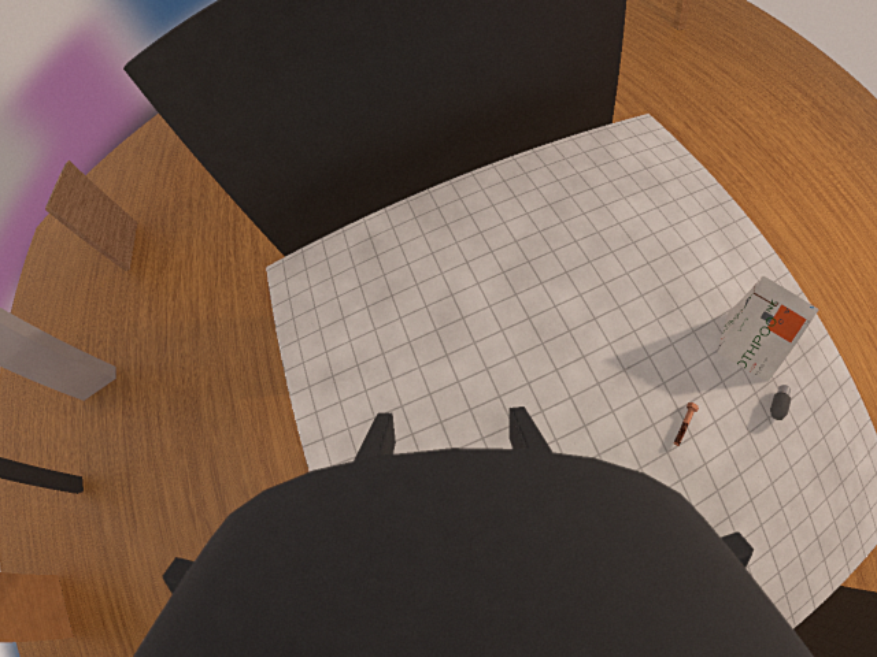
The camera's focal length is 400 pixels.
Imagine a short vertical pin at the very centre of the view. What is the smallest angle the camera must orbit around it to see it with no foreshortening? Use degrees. 64 degrees.
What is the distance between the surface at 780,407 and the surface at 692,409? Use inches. 4 in.
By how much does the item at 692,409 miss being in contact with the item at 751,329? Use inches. 3 in.
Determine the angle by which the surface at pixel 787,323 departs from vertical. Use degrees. 32 degrees.
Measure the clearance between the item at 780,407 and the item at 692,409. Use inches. 4 in.
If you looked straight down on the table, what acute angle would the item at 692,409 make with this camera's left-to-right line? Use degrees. 55 degrees.
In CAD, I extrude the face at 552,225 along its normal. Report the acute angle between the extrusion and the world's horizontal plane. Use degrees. 90 degrees.
